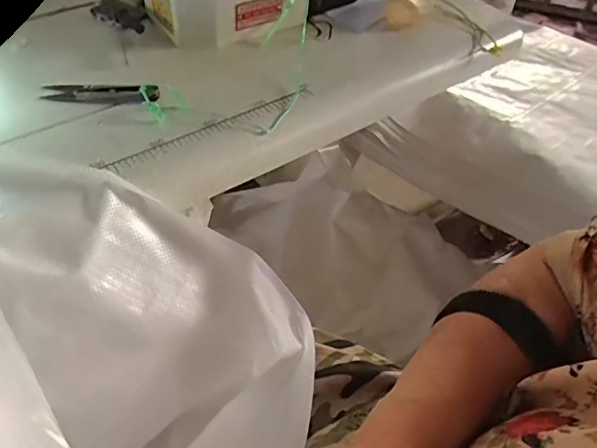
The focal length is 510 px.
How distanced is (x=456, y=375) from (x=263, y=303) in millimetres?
200

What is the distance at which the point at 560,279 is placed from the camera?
292mm

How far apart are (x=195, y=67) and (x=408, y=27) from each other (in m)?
0.230

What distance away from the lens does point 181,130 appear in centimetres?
41.8

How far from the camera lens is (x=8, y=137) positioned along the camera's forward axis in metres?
0.390

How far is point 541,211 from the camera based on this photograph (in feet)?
2.042

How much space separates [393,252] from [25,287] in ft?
1.924

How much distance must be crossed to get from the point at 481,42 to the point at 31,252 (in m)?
0.443

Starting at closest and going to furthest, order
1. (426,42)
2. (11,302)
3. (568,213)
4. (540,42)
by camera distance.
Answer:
1. (11,302)
2. (426,42)
3. (568,213)
4. (540,42)

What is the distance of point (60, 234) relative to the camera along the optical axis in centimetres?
35.1

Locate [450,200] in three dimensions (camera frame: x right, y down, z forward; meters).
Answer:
(0.206, -0.032, 0.691)

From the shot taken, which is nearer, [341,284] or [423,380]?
[423,380]

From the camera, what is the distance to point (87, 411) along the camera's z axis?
1.190 ft

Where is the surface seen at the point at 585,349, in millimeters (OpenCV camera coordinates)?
(155, 68, 276)

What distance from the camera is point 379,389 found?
0.429 metres

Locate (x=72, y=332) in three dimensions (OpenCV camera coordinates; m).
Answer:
(-0.156, 0.075, 0.353)

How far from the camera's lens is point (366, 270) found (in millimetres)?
828

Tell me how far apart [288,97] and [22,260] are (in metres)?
0.246

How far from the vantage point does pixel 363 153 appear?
0.783 metres

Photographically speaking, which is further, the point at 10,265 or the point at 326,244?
the point at 326,244

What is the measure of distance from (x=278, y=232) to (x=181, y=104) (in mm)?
468

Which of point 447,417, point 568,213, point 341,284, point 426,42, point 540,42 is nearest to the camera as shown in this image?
point 447,417

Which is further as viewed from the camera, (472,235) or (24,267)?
(472,235)
